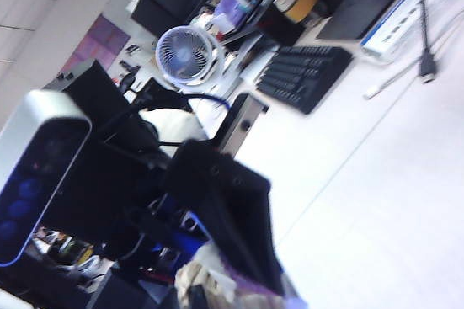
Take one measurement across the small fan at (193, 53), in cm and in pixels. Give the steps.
Actual span ≈ 21.5 cm
Edge pixels: (172, 82), (208, 34)
Span in pixels = √((208 - 172)² + (82 - 34)²) = 60 px
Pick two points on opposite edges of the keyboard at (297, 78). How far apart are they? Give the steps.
Actual span ≈ 13.3 cm
Edge pixels: (281, 100), (321, 46)
Span in pixels = √((321 - 281)² + (100 - 46)²) = 67 px
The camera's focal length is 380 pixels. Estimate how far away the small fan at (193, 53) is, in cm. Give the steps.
Distance = focal length · actual span / span in pixels = 380 · 21.5 / 60 = 136.2 cm
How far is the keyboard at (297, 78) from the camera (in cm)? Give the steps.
Distance = focal length · actual span / span in pixels = 380 · 13.3 / 67 = 75.4 cm
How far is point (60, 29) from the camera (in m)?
5.325
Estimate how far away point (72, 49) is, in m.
5.408
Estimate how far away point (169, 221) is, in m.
0.208
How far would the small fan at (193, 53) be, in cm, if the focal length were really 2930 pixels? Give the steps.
Distance = focal length · actual span / span in pixels = 2930 · 21.5 / 60 = 1049.9 cm
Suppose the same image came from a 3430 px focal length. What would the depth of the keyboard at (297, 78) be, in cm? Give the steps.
Distance = focal length · actual span / span in pixels = 3430 · 13.3 / 67 = 680.9 cm
